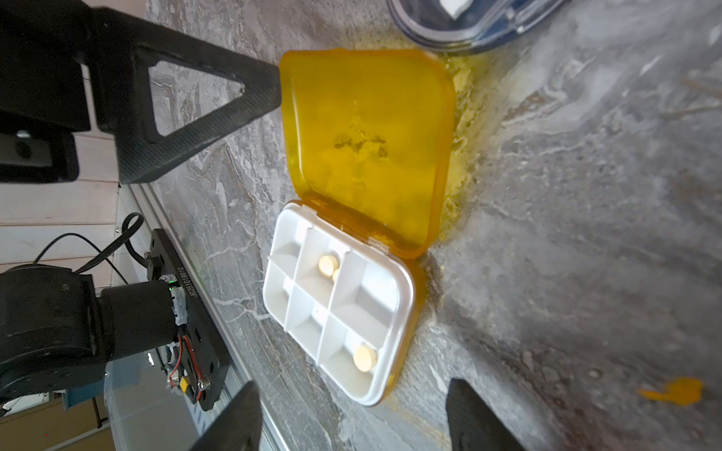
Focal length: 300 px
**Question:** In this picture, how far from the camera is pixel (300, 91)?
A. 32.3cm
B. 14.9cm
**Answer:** B

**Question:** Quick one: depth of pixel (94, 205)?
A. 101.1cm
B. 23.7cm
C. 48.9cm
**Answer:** C

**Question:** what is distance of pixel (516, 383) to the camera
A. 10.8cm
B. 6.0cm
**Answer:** A

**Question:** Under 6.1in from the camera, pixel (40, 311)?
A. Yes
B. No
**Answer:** B

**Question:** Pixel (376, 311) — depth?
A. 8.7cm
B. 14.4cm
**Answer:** B

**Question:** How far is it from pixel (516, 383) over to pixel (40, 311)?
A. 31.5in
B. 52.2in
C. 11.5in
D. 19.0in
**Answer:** C

